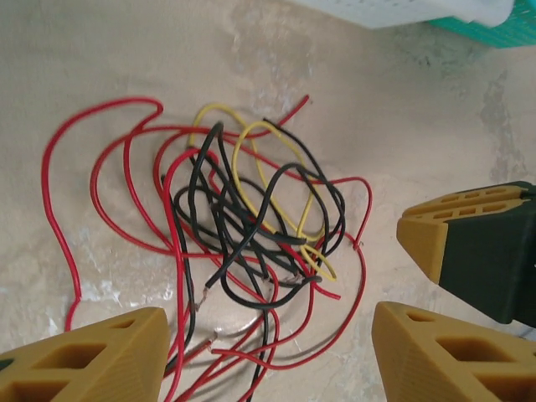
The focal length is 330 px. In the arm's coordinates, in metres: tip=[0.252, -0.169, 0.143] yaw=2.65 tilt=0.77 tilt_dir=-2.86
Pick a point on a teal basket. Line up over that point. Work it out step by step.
Teal basket: pixel (516, 31)
Spot straight below the gripper: (147, 262)
Error right in the picture ≈ 0.370 m
Error up in the picture ≈ 0.234 m
Picture right, in the arm's axes = (cos(yaw), sin(yaw)) = (cos(2.65), sin(2.65)) = (-0.882, 0.472)
Picture up, in the arm's axes = (-sin(yaw), cos(yaw)) = (-0.472, -0.882)
Move = error right × picture right + error up × picture up = 0.370 × (-0.882, 0.472) + 0.234 × (-0.472, -0.882) = (-0.437, -0.032) m
Goal = tip + move = (0.252, -0.169) + (-0.437, -0.032) = (-0.185, -0.201) m
Distance to move = √((-0.437)² + (-0.032)²) = 0.438 m
Lined up before moving (within 0.02 m)? 0.438 ≥ 0.02, so no
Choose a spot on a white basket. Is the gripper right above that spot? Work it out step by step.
White basket: pixel (373, 14)
Spot straight below the gripper: (147, 262)
Error right in the picture ≈ 0.160 m
Error up in the picture ≈ 0.192 m
Picture right, in the arm's axes = (cos(yaw), sin(yaw)) = (cos(2.65), sin(2.65)) = (-0.882, 0.472)
Picture up, in the arm's axes = (-sin(yaw), cos(yaw)) = (-0.472, -0.882)
Move = error right × picture right + error up × picture up = 0.160 × (-0.882, 0.472) + 0.192 × (-0.472, -0.882) = (-0.232, -0.094) m
Goal = tip + move = (0.252, -0.169) + (-0.232, -0.094) = (0.020, -0.263) m
Distance to move = √((-0.232)² + (-0.094)²) = 0.250 m
Lined up (within 0.02 m)? 0.250 ≥ 0.02, so no
